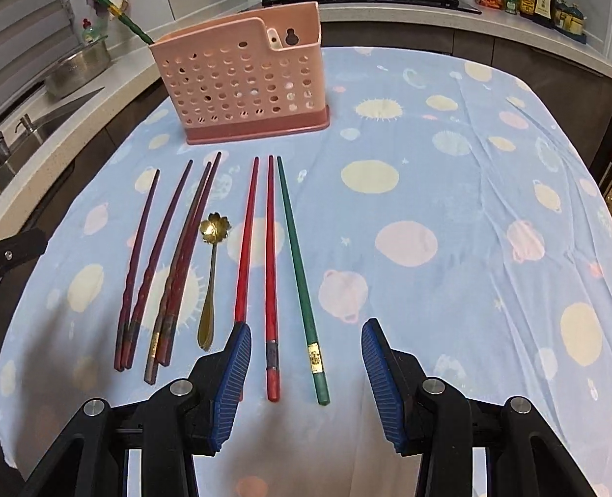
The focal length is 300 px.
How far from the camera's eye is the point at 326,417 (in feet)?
0.530

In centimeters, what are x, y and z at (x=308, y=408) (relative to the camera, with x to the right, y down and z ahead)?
(0.2, 9.7, 16.6)

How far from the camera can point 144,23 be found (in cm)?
69.1

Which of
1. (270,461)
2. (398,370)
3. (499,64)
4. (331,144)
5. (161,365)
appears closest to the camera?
(398,370)

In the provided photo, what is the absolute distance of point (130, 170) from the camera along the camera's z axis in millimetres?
347

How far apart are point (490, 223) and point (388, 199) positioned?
9.3 centimetres

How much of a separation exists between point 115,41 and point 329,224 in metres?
1.126

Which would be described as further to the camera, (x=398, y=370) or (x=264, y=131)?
(x=264, y=131)

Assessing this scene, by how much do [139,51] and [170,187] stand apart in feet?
2.660

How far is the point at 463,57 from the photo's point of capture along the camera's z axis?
2.099 ft

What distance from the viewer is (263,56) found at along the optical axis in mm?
260

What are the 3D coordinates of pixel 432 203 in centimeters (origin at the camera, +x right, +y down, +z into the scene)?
(11.0, -4.0, 24.8)

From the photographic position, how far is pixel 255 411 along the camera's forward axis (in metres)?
0.168

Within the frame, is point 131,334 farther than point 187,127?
No

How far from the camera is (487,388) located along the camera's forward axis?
0.503 feet

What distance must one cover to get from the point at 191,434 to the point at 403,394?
0.058 m

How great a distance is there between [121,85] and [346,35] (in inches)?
23.06

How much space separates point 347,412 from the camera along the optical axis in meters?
0.162

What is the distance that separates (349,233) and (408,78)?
12.92 inches

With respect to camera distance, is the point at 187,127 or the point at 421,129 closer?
the point at 421,129

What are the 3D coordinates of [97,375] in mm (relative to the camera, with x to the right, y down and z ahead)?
(-170, 103, 189)

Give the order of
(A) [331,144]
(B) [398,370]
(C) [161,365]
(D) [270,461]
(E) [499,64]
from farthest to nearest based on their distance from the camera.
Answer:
(E) [499,64] > (A) [331,144] > (C) [161,365] > (D) [270,461] > (B) [398,370]

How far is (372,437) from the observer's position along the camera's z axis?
15.0cm
